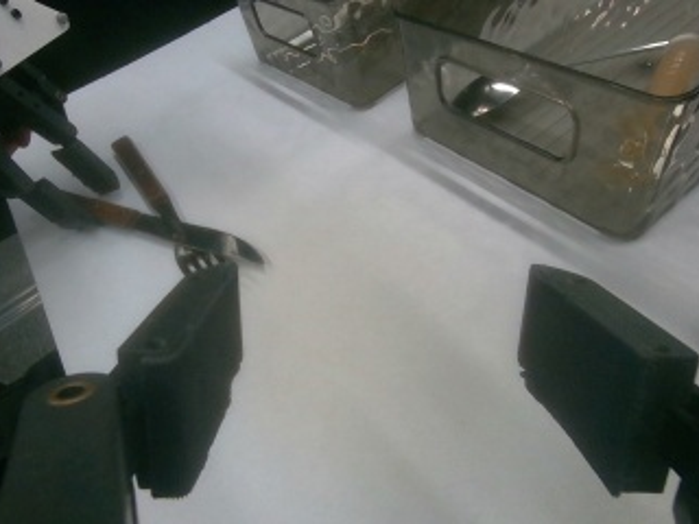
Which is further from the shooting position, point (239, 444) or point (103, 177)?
point (103, 177)

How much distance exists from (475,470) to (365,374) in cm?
5.8

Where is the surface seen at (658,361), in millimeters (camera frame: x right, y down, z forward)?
(44, 14, 68)

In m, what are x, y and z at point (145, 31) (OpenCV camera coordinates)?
(-0.274, -0.310, 0.627)

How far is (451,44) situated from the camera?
0.228 m

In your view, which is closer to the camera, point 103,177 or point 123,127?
point 103,177

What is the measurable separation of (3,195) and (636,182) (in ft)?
1.075

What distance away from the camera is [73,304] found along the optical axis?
274mm

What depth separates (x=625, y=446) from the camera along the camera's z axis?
2.86 inches

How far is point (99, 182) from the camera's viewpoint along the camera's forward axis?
12.86 inches

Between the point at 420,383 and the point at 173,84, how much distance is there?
364 millimetres

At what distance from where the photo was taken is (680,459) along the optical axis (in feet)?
0.226

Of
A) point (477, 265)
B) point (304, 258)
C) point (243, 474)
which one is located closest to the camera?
point (243, 474)

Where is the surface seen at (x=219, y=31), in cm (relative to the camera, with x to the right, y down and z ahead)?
(-13.2, -23.4, 47.6)

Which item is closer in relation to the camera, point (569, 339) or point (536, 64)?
point (569, 339)

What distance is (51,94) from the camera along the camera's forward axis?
0.297 metres

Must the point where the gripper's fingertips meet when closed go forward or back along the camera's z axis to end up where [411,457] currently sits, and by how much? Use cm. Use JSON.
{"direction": "forward", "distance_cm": 6.9}

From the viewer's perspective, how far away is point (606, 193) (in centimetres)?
20.9

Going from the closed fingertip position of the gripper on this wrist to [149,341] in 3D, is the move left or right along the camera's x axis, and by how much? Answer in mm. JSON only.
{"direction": "left", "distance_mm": 36}

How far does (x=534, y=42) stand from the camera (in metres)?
0.336

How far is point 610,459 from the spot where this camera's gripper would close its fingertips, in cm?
5.7

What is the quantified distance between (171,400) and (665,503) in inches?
6.38

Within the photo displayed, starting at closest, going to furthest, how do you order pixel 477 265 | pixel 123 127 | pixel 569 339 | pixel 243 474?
pixel 569 339
pixel 243 474
pixel 477 265
pixel 123 127

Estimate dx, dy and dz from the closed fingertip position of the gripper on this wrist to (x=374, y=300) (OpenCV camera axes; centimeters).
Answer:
(0.6, 1.2, 11.9)

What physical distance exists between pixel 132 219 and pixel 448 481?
24.3 cm

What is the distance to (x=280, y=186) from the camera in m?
0.302

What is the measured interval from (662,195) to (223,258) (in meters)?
0.219
